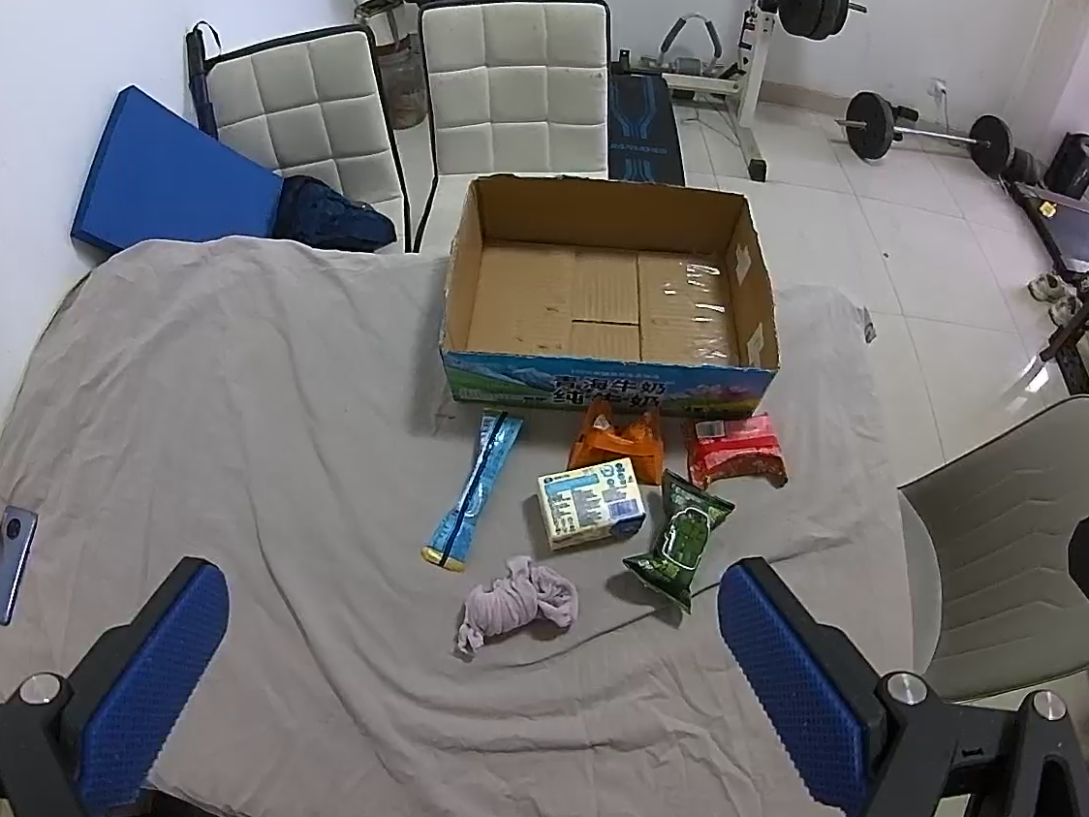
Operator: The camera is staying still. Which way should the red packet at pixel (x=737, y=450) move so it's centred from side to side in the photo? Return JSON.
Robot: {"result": "left"}
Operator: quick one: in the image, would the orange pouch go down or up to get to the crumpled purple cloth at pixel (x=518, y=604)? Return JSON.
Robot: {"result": "down"}
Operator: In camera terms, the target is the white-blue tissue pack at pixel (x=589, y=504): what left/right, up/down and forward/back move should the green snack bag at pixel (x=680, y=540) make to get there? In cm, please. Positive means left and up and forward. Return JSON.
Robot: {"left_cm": 7.9, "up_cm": 3.0, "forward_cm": 2.9}
